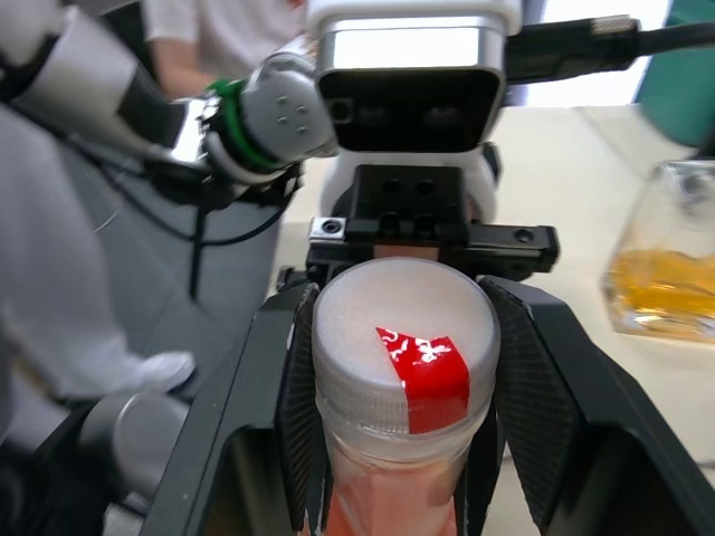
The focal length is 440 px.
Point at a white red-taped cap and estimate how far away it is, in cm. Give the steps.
Location: (403, 342)
Edges: (313, 348), (498, 348)
Apparent size = 498 - 313 = 185 px
Physical size ~ 3.4 cm
Distance from the camera = focal length * physical size / apparent size = 440 * 3.4 / 185 = 8.1 cm
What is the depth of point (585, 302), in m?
0.34
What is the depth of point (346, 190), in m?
0.14
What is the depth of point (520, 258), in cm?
12.4
